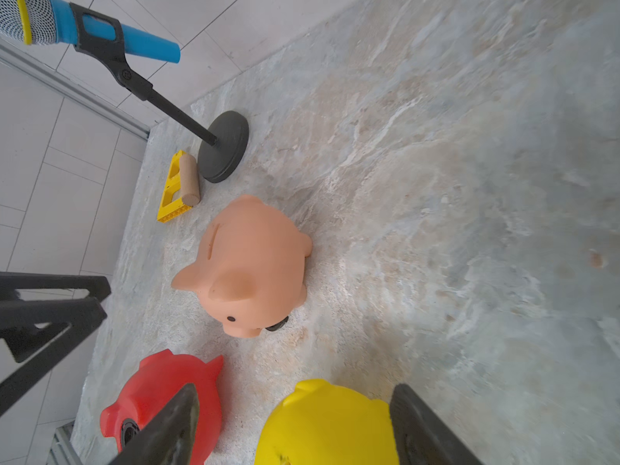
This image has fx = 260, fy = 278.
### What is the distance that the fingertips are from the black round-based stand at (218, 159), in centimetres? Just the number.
39.8

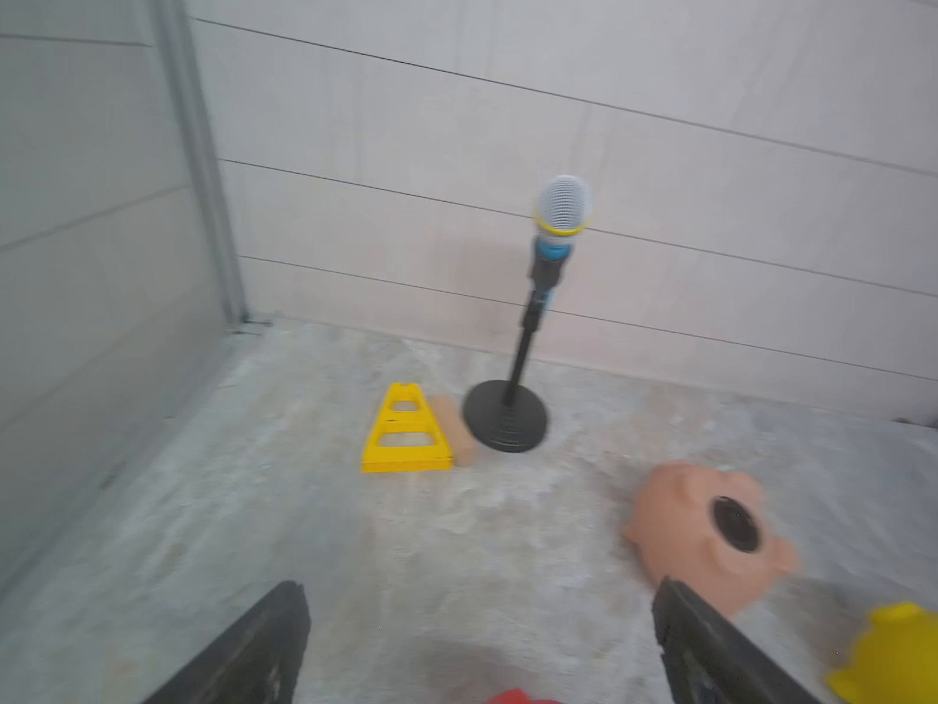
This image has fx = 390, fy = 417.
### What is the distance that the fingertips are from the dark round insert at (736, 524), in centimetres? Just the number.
30.6

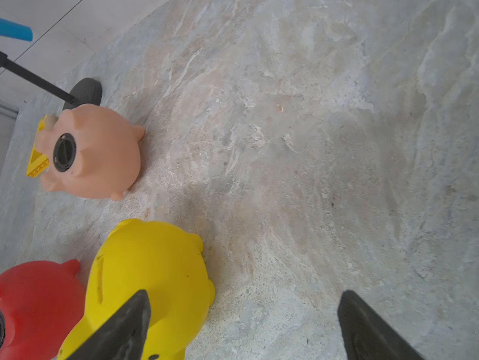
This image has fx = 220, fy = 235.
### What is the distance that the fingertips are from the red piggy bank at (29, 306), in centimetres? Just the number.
29.5

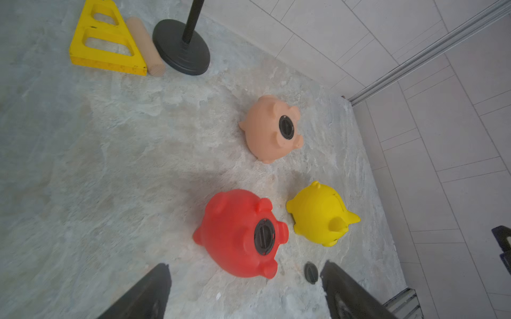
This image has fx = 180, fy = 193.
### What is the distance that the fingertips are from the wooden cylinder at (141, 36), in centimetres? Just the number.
38.0

